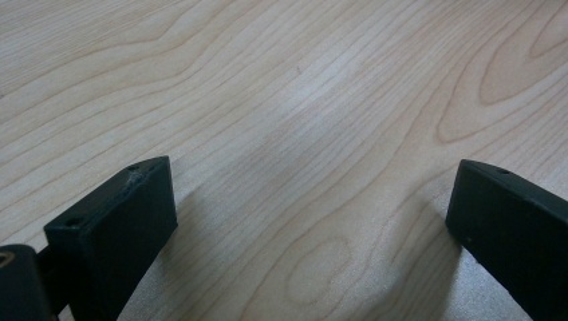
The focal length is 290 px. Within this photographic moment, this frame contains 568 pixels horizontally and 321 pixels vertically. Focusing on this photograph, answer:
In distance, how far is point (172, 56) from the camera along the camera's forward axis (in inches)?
5.05

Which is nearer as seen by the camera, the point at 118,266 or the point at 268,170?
the point at 118,266

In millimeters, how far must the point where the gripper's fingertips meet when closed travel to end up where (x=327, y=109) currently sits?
29

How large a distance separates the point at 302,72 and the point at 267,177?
50 millimetres

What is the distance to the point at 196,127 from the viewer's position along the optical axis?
0.372ft

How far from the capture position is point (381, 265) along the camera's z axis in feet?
0.301

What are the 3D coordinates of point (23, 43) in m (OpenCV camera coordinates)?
(-0.119, -0.054, 0.132)

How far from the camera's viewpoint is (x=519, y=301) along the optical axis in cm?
6.4

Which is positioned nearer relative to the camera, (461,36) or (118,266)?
(118,266)

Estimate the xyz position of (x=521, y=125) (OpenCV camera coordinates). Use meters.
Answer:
(0.094, -0.014, 0.114)

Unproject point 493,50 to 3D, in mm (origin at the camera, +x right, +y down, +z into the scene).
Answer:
(95, -50, 130)

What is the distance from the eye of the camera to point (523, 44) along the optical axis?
132 millimetres

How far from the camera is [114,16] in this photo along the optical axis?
0.456ft

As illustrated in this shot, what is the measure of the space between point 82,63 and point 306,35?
10.0 centimetres

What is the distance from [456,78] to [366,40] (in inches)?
1.65

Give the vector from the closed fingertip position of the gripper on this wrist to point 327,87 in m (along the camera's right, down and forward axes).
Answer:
(0.008, -0.038, 0.007)

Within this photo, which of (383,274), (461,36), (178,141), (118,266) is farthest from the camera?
(461,36)

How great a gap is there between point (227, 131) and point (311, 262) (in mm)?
57

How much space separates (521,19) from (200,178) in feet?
0.545

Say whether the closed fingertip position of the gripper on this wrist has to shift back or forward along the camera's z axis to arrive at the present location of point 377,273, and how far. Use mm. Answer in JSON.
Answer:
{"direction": "back", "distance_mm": 23}

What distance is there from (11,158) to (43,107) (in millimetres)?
23

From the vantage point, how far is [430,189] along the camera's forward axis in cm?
10.3

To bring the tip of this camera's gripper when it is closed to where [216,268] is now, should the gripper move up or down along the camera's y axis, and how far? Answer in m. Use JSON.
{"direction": "down", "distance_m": 0.026}

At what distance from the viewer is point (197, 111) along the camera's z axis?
0.382 feet

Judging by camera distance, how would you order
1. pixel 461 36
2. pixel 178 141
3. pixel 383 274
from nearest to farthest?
pixel 383 274
pixel 178 141
pixel 461 36

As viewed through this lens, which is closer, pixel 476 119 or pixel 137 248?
pixel 137 248

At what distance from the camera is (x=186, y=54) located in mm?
129
